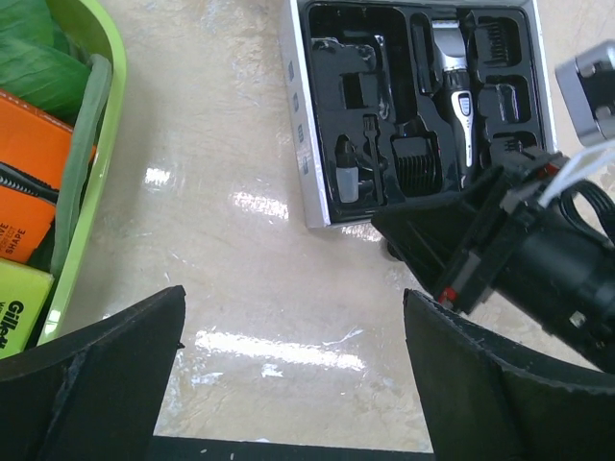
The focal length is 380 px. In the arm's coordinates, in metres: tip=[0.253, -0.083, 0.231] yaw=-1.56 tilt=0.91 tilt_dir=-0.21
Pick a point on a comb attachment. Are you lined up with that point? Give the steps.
Comb attachment: at (415, 165)
Going straight down, the gripper lands at: (239, 267)
Error right in the image ≈ 0.162 m
Error up in the image ≈ 0.099 m
Image right, in the arm's axes = (cos(yaw), sin(yaw)) = (cos(-1.56), sin(-1.56)) = (0.011, -1.000)
Image up, in the arm's axes = (-sin(yaw), cos(yaw)) = (1.000, 0.011)
Move = error right × image right + error up × image up = 0.162 × (0.011, -1.000) + 0.099 × (1.000, 0.011) = (0.101, -0.161) m
New position = tip + move = (0.253, -0.083) + (0.101, -0.161) = (0.354, -0.244) m
Distance to move = √(0.101² + (-0.161)²) = 0.190 m
Lined up (within 0.02 m)? 0.190 ≥ 0.02, so no
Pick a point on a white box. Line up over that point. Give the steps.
White box: at (298, 125)
Going straight down, the gripper lands at: (239, 267)
Error right in the image ≈ 0.050 m
Error up in the image ≈ 0.134 m
Image right, in the arm's axes = (cos(yaw), sin(yaw)) = (cos(-1.56), sin(-1.56)) = (0.011, -1.000)
Image up, in the arm's axes = (-sin(yaw), cos(yaw)) = (1.000, 0.011)
Move = error right × image right + error up × image up = 0.050 × (0.011, -1.000) + 0.134 × (1.000, 0.011) = (0.135, -0.049) m
New position = tip + move = (0.253, -0.083) + (0.135, -0.049) = (0.388, -0.132) m
Distance to move = √(0.135² + (-0.049)²) = 0.144 m
Already lined up (within 0.02 m)? 0.144 ≥ 0.02, so no
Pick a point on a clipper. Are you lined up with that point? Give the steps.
Clipper: at (454, 91)
Going straight down, the gripper lands at: (239, 267)
Error right in the image ≈ 0.205 m
Error up in the image ≈ 0.178 m
Image right, in the arm's axes = (cos(yaw), sin(yaw)) = (cos(-1.56), sin(-1.56)) = (0.011, -1.000)
Image up, in the arm's axes = (-sin(yaw), cos(yaw)) = (1.000, 0.011)
Move = error right × image right + error up × image up = 0.205 × (0.011, -1.000) + 0.178 × (1.000, 0.011) = (0.180, -0.203) m
New position = tip + move = (0.253, -0.083) + (0.180, -0.203) = (0.433, -0.286) m
Distance to move = √(0.180² + (-0.203)²) = 0.271 m
Lined up (within 0.02 m)? 0.271 ≥ 0.02, so no
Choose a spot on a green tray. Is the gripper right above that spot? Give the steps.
Green tray: at (91, 125)
Going straight down, the gripper lands at: (239, 267)
Error right in the image ≈ -0.100 m
Error up in the image ≈ 0.091 m
Image right, in the arm's axes = (cos(yaw), sin(yaw)) = (cos(-1.56), sin(-1.56)) = (0.011, -1.000)
Image up, in the arm's axes = (-sin(yaw), cos(yaw)) = (1.000, 0.011)
Move = error right × image right + error up × image up = -0.100 × (0.011, -1.000) + 0.091 × (1.000, 0.011) = (0.090, 0.101) m
New position = tip + move = (0.253, -0.083) + (0.090, 0.101) = (0.343, 0.018) m
Distance to move = √(0.090² + 0.101²) = 0.135 m
Lined up (within 0.02 m)? 0.135 ≥ 0.02, so no
